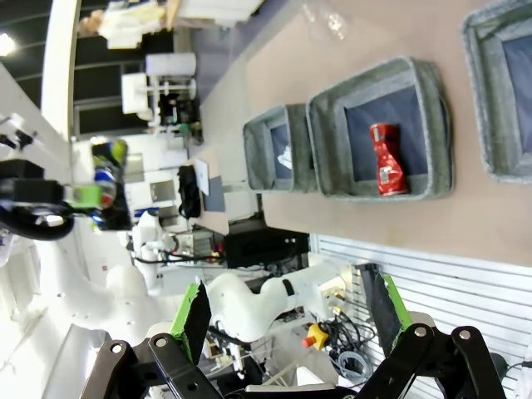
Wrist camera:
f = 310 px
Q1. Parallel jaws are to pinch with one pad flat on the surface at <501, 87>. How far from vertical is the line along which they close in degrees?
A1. 17 degrees

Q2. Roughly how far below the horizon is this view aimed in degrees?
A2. 25 degrees

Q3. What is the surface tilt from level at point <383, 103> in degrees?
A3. 2 degrees

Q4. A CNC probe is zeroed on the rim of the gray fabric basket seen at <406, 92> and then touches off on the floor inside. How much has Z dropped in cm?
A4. 7.3 cm

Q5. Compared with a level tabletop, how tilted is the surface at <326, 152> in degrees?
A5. 88 degrees

